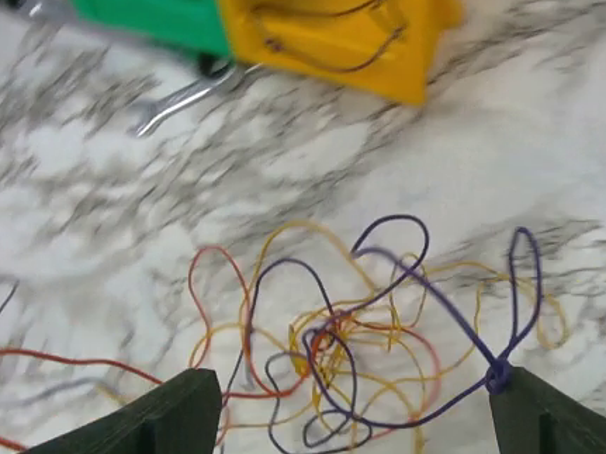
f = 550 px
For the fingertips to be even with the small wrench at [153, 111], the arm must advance 27 cm.
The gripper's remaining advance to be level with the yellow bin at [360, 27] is 25 cm.
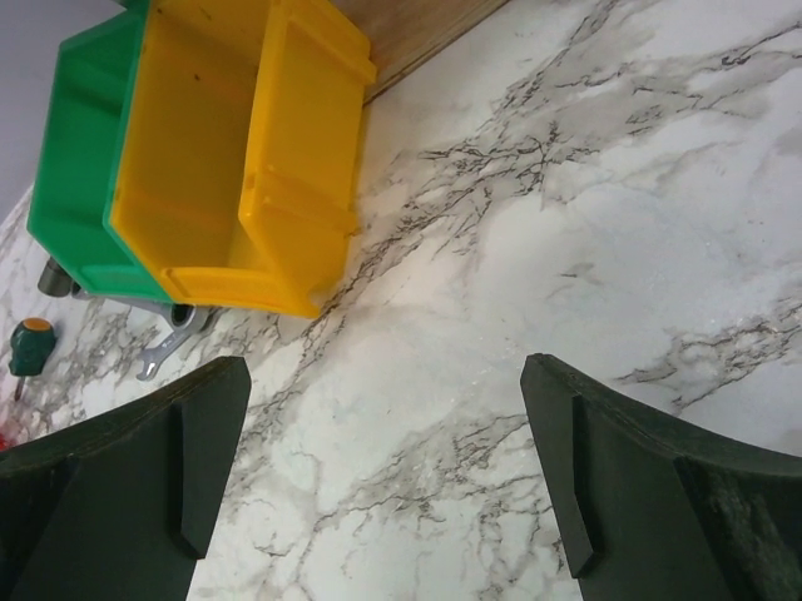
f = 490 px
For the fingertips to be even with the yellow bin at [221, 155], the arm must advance 20 cm.
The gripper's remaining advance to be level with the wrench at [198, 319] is 13 cm.
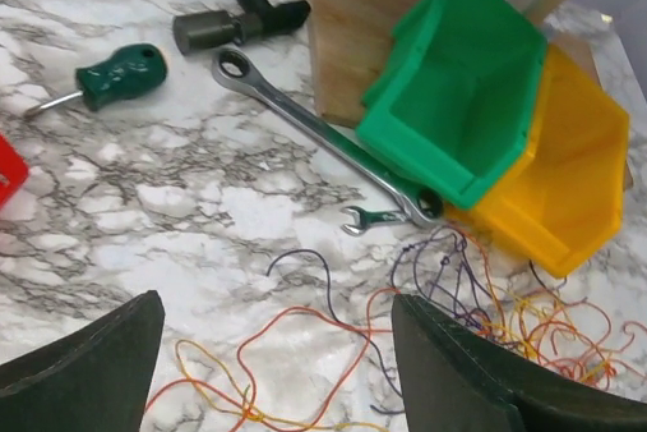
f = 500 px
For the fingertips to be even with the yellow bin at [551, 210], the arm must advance 27 cm.
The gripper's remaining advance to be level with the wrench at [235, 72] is 29 cm.
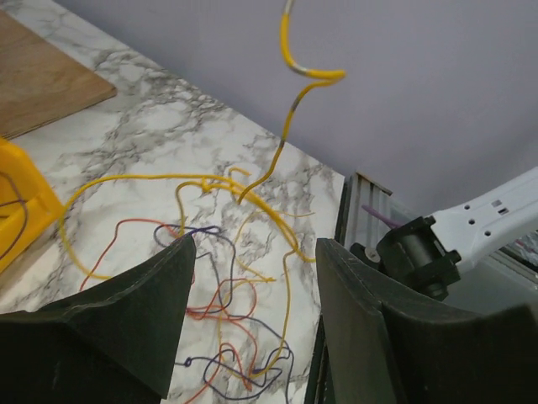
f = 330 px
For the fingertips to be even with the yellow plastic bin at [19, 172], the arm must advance 12 cm.
